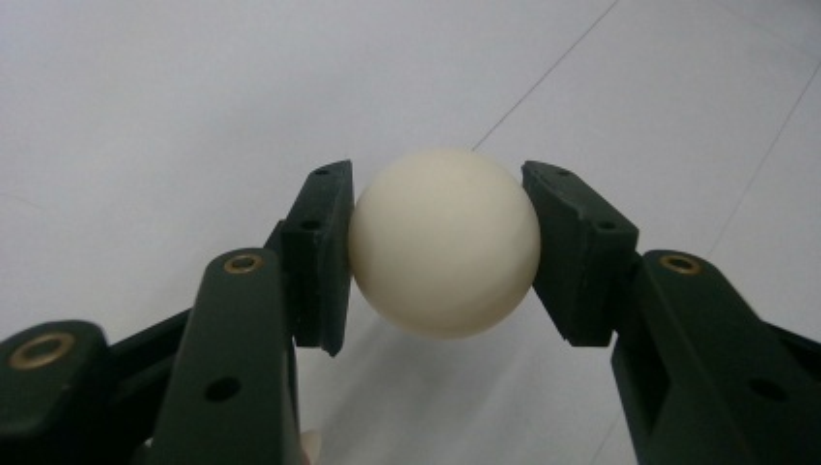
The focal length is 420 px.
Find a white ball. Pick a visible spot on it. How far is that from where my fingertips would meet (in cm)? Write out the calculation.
Where the fingertips would meet: pixel (428, 214), depth ≈ 10.8 cm
White ball: pixel (442, 239), depth ≈ 8.6 cm
Forward = object depth - fingertip depth = 8.6 - 10.8 = -2.2 cm
Right of the fingertips ≈ 0.2 cm
Down from the fingertips ≈ 0.6 cm
Straight-line distance = sqrt(forward^2 + right^2 + down^2) = sqrt((-2.2)^2 + 0.2^2 + 0.6^2) = 2.3 cm
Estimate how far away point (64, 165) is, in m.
0.143
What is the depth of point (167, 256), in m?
0.133
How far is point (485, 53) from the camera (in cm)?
18.1
